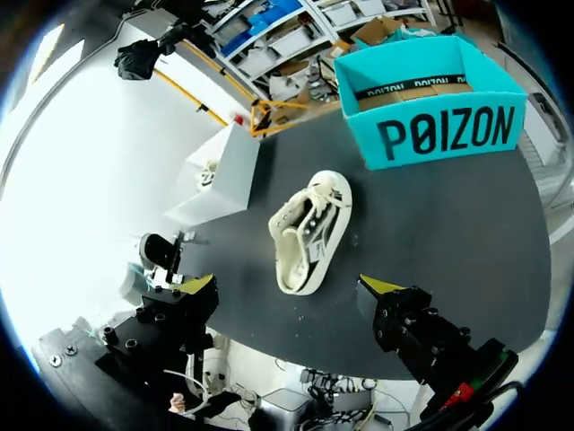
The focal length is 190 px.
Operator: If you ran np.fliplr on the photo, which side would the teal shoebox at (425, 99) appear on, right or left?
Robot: Left
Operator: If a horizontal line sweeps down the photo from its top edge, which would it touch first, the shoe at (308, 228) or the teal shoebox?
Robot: The teal shoebox
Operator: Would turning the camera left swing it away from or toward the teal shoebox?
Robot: Away from
